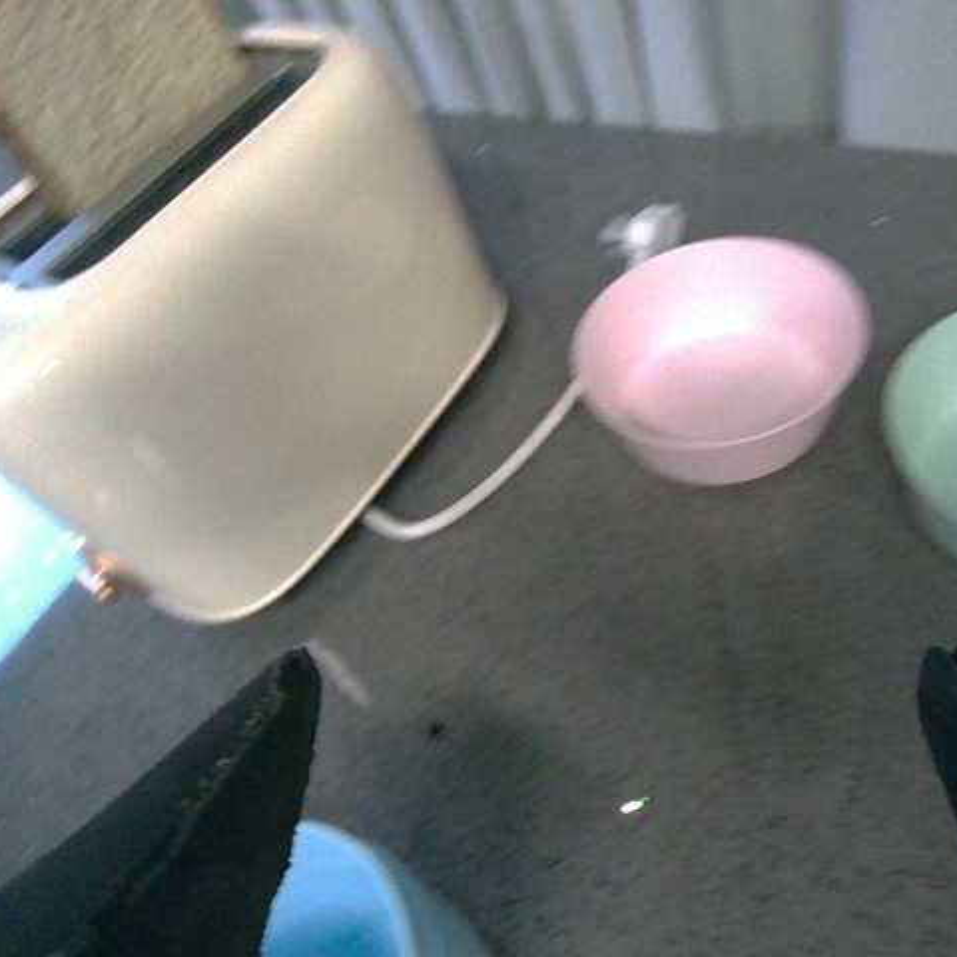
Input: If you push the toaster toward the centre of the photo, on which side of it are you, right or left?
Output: Left.
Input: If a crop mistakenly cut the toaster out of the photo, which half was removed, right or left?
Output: Left.
